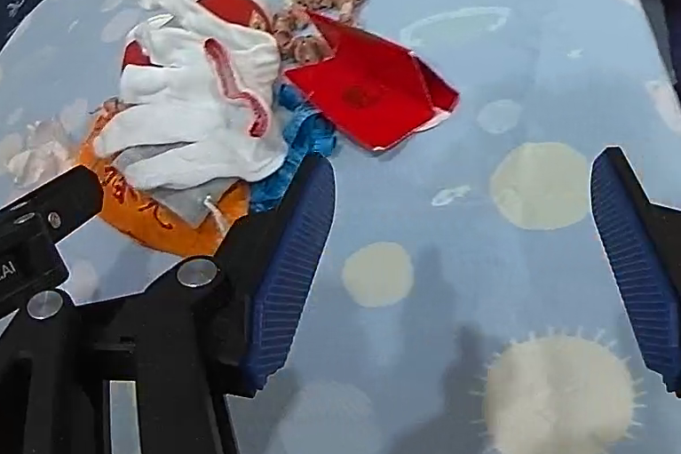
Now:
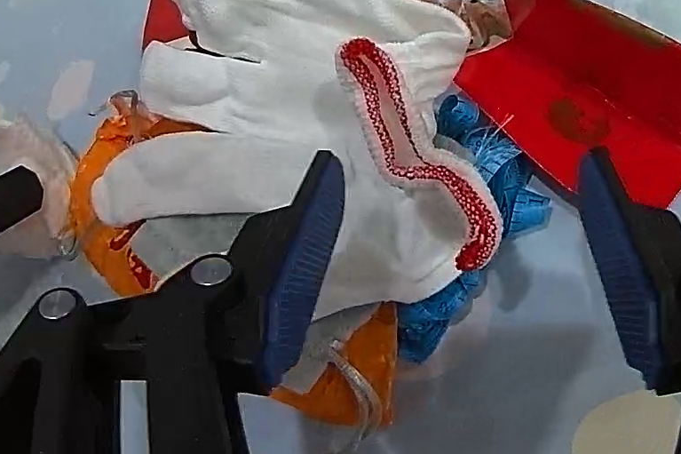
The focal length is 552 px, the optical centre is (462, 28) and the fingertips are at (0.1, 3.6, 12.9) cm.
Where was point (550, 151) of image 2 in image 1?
[340, 113]
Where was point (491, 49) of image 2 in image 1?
[318, 63]
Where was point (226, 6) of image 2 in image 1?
[159, 41]
